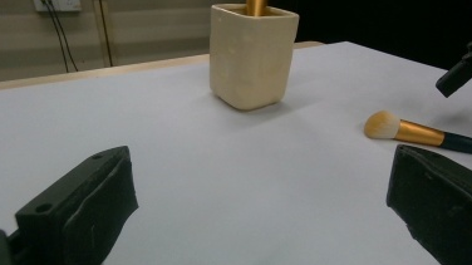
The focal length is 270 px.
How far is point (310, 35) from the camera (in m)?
1.113
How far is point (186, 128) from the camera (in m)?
0.290
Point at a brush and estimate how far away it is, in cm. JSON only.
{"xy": [417, 133], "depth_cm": 28.7}
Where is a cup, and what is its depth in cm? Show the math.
Location: (252, 54)
Opposite edges: (250, 110), (254, 17)
Span in the image = √((254 - 250)² + (110 - 17)²) = 93 px
Real span ≈ 10.2 cm
Distance = focal length × real span / span in the image = 270 × 10.2 / 93 = 29.6 cm
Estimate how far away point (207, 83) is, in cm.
39.7
